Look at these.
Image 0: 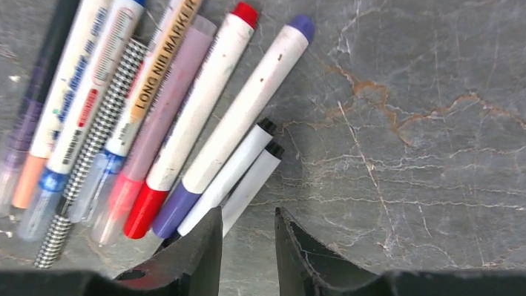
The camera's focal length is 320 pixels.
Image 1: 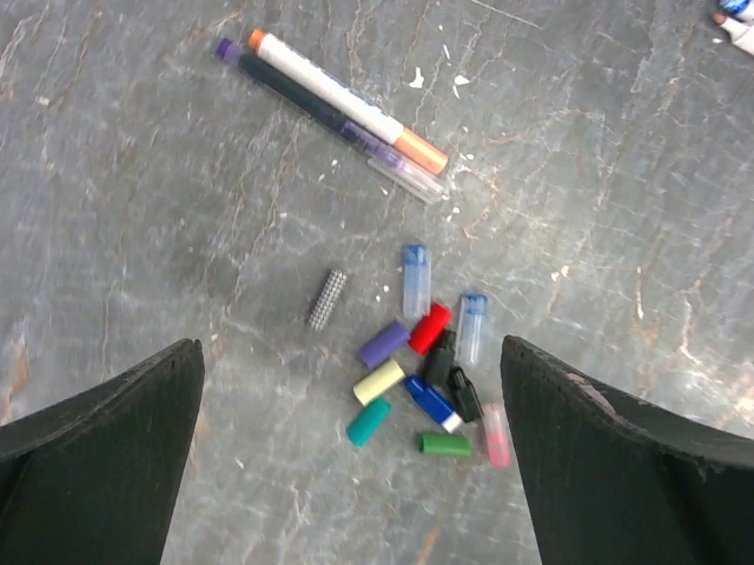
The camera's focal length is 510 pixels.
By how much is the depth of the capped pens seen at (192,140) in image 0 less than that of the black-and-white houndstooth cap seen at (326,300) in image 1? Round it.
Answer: 14cm
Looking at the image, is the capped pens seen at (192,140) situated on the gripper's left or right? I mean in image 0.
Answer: Left
